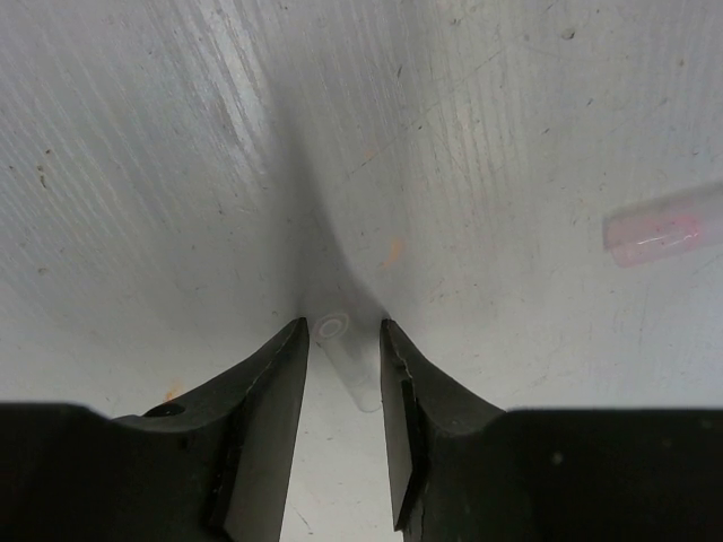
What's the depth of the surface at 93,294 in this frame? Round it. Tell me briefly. It's 6in away.
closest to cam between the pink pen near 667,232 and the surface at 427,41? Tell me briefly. the surface at 427,41
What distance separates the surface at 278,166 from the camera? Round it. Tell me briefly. Maybe 5in.
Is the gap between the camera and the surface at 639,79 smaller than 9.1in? Yep.
